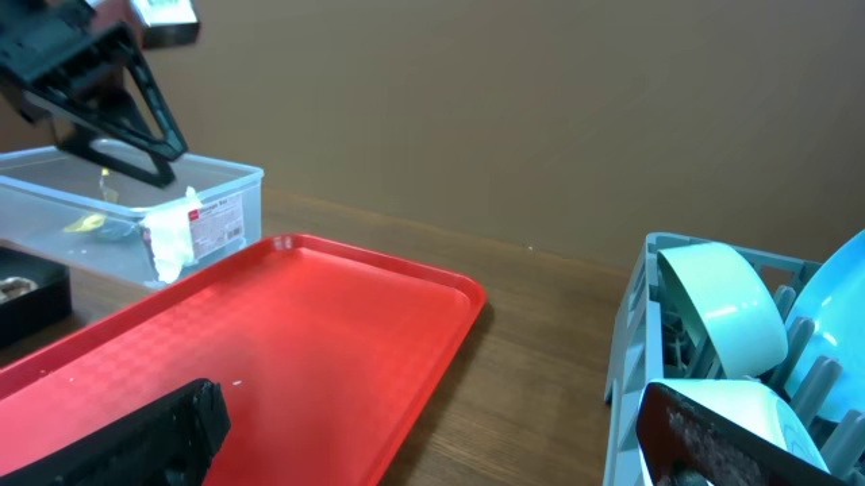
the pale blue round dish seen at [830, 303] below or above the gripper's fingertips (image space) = above
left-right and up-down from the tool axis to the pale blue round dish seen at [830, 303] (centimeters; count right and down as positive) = (+32.7, +12.1)
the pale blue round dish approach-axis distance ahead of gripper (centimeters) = 23.3
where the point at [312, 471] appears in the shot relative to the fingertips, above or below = below
